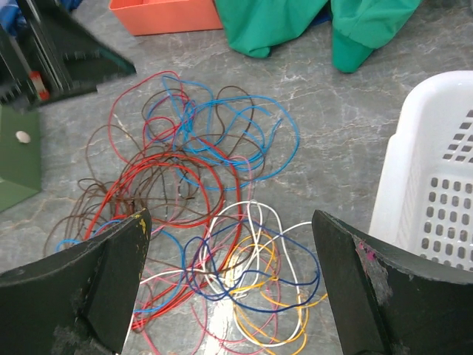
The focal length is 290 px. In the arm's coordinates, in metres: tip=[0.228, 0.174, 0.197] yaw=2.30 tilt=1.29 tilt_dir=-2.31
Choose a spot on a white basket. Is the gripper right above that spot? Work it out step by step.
White basket: pixel (423, 214)
Spot straight below the gripper: (287, 260)
Gap right in the image ≈ 0.134 m
Gap up in the image ≈ 0.037 m
Image right, in the arm's axes = (cos(yaw), sin(yaw)) = (cos(2.30), sin(2.30)) = (-0.666, 0.746)
Image up, in the arm's axes = (-sin(yaw), cos(yaw)) = (-0.746, -0.666)
Move = gap right × image right + gap up × image up = 0.134 × (-0.666, 0.746) + 0.037 × (-0.746, -0.666) = (-0.117, 0.075) m
New position = tip + move = (0.228, 0.174) + (-0.117, 0.075) = (0.111, 0.249) m
Length of the move = √((-0.117)² + 0.075²) = 0.139 m
Lined up (within 0.02 m)? 0.139 ≥ 0.02, so no
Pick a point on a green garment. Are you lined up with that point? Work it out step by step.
Green garment: pixel (256, 25)
Spot straight below the gripper: (287, 260)
Gap right in the image ≈ -0.011 m
Gap up in the image ≈ 0.303 m
Image right, in the arm's axes = (cos(yaw), sin(yaw)) = (cos(2.30), sin(2.30)) = (-0.666, 0.746)
Image up, in the arm's axes = (-sin(yaw), cos(yaw)) = (-0.746, -0.666)
Move = gap right × image right + gap up × image up = -0.011 × (-0.666, 0.746) + 0.303 × (-0.746, -0.666) = (-0.219, -0.210) m
New position = tip + move = (0.228, 0.174) + (-0.219, -0.210) = (0.009, -0.036) m
Length of the move = √((-0.219)² + (-0.210)²) = 0.303 m
Lined up (within 0.02 m)? 0.303 ≥ 0.02, so no
